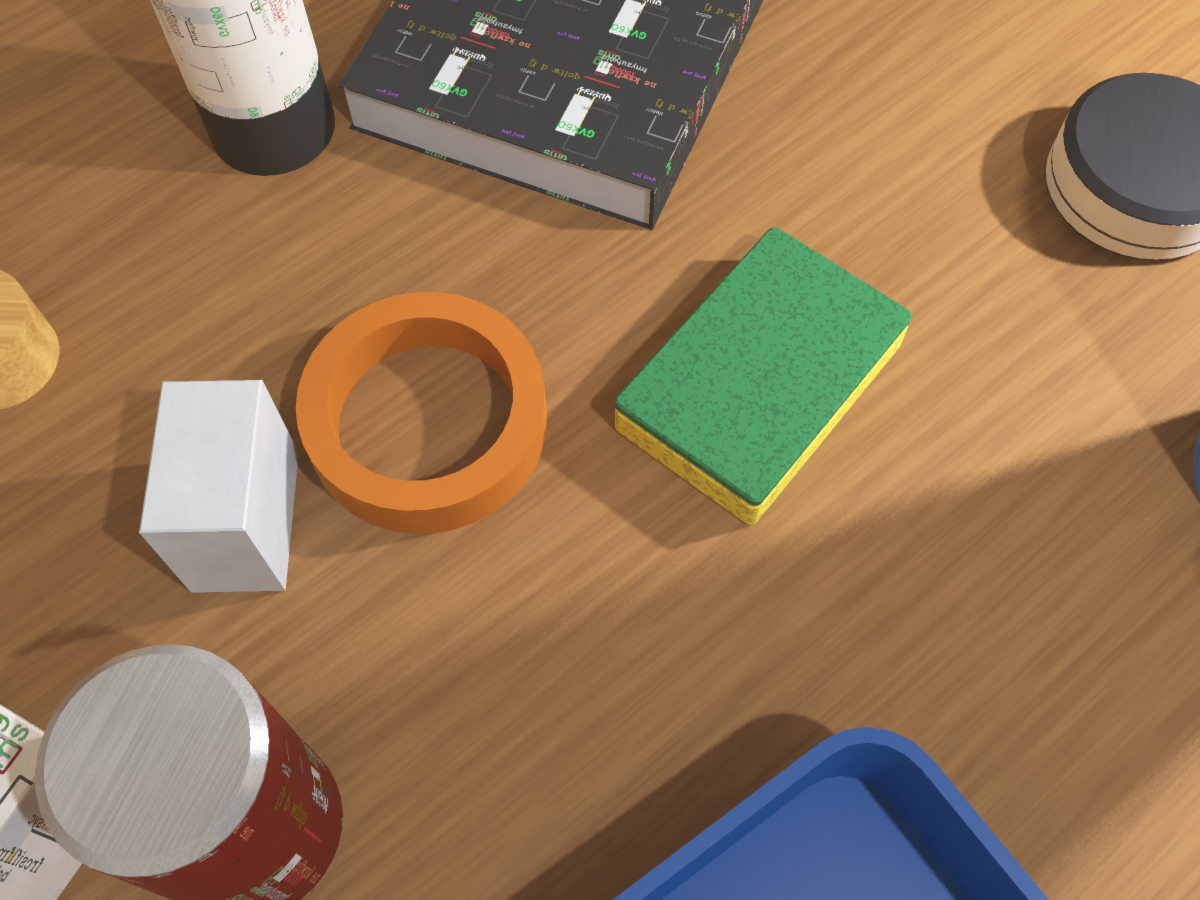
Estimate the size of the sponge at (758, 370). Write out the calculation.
Actual size ≈ 11.5 cm
Edge pixels: (676, 472), (842, 268)
Apparent size = √((842 - 676)² + (472 - 268)²) = 263 px
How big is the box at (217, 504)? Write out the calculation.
Actual size ≈ 8.6 cm
Edge pixels: (209, 591), (229, 381)
Apparent size = √((229 - 209)² + (591 - 381)²) = 211 px
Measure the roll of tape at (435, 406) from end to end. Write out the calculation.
Actual size ≈ 10.1 cm
Edge pixels: (313, 465), (536, 358)
Apparent size = √((536 - 313)² + (465 - 358)²) = 247 px
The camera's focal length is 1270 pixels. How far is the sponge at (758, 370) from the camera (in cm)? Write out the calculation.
Distance = focal length × actual size / apparent size = 1270 × 11.5 / 263 = 55.5 cm
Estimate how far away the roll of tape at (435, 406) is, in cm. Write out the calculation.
Distance = focal length × actual size / apparent size = 1270 × 10.1 / 247 = 51.9 cm
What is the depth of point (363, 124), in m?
0.609
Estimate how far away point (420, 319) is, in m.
0.539
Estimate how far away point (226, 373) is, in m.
0.554
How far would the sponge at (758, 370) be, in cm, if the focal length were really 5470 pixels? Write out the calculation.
Distance = focal length × actual size / apparent size = 5470 × 11.5 / 263 = 239.2 cm
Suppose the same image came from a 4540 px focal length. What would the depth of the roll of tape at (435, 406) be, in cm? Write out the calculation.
Distance = focal length × actual size / apparent size = 4540 × 10.1 / 247 = 185.6 cm
